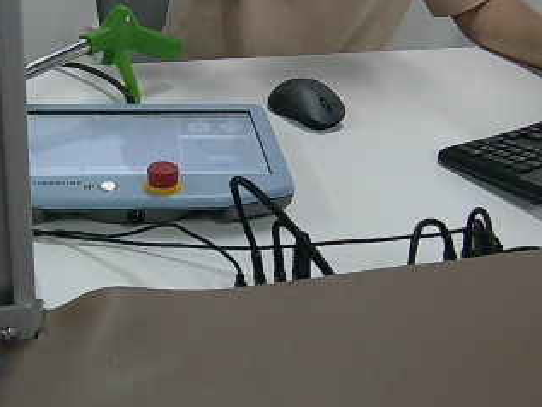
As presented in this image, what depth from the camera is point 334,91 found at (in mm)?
1069

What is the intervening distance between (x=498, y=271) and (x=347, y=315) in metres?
0.118

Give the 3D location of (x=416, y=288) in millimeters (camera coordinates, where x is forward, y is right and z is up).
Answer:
(490, 87, -51)

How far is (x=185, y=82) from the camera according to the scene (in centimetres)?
105.2

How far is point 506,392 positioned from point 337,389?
8.7 centimetres

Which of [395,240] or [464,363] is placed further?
[395,240]

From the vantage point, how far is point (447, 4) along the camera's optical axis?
127.7 centimetres

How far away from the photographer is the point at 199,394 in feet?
1.266

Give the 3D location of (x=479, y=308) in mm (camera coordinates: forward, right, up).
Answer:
(477, 121, -62)

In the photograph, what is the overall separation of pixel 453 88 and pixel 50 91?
0.550 m

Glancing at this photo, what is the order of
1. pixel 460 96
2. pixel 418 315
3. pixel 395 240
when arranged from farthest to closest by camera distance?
pixel 460 96 → pixel 395 240 → pixel 418 315

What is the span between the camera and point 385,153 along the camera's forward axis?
2.985 ft

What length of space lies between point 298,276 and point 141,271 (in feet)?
0.492

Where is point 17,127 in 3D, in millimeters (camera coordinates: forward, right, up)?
(339, -112, 34)

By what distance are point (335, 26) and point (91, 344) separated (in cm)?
88.6

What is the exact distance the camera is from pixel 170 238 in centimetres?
69.6

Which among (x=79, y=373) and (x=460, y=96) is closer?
(x=79, y=373)

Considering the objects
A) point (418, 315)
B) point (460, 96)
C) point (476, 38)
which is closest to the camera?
point (418, 315)

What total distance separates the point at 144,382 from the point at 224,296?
8.5 centimetres

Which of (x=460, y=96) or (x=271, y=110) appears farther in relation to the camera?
(x=460, y=96)

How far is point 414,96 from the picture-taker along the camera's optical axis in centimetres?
108.2

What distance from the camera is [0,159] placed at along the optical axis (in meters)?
0.347

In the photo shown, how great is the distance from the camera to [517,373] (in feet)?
1.408
